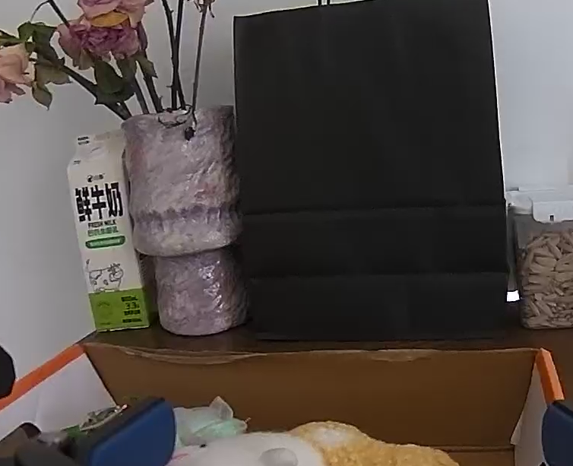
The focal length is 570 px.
Q1. What distance separates the spot at pixel <357, 242> from the camera? A rough figure will do. Tell me briefly.
A1. I'd estimate 53cm.

Q2. What is the depth value of the spot at pixel <87, 447>? A rough figure will do. Tell me briefly.
A2. It's roughly 9cm from the lens.

Q3. Does the spot at pixel <35, 309> appear deeper in the image than the spot at pixel <505, 366>?
A3. Yes.

Q4. What's the z-distance of the spot at pixel <473, 170> from the camera? A rough figure will do. Tell me briefly.
A4. Roughly 48cm from the viewpoint.

Q5. depth from camera for the spot at pixel <182, 156>
A rough figure will do. Tell me briefly.
A5. 56cm or so.

